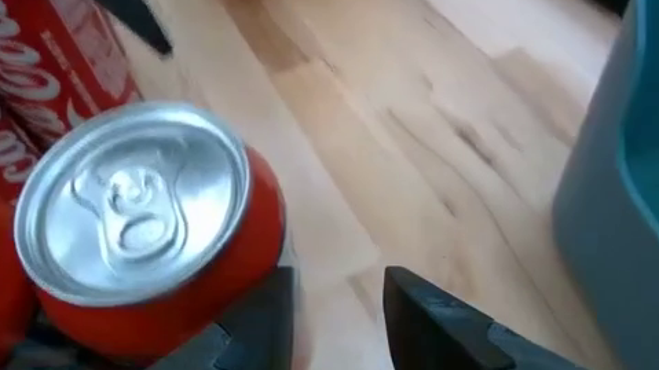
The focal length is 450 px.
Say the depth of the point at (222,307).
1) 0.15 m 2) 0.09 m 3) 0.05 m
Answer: 2)
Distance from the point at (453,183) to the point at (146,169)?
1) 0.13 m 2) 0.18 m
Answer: 2)
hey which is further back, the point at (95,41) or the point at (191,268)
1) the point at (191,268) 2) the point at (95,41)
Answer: 2)
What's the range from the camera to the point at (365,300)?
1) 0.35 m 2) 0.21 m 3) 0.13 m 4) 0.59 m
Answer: 2)
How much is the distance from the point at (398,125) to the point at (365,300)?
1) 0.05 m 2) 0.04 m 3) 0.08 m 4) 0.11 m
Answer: 4)
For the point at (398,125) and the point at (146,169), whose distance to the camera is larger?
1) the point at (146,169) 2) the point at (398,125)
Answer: 2)
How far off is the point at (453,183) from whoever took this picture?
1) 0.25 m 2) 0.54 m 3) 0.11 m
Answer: 1)
